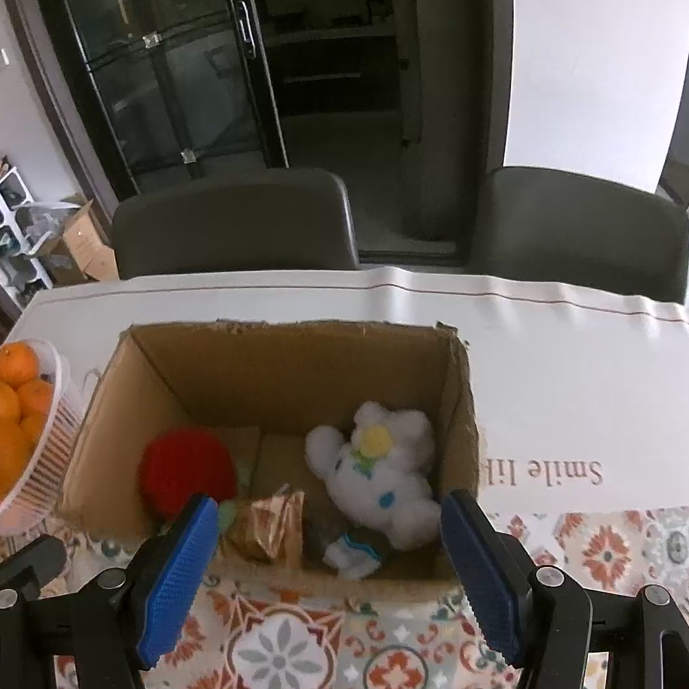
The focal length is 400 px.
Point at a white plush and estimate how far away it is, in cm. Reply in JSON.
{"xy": [387, 471], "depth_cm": 27.0}
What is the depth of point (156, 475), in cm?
28.3
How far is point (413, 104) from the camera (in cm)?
113.0
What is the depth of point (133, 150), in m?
1.244
